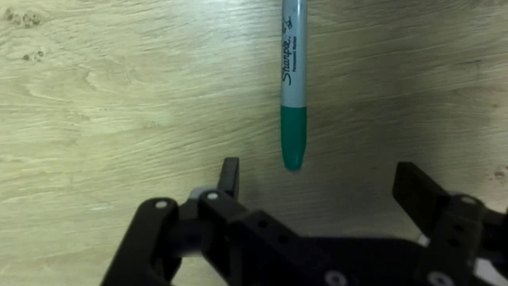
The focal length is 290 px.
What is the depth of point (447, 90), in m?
0.23
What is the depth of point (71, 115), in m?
0.23
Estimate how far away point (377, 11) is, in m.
0.21
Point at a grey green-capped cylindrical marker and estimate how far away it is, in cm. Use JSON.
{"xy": [294, 91], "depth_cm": 21.6}
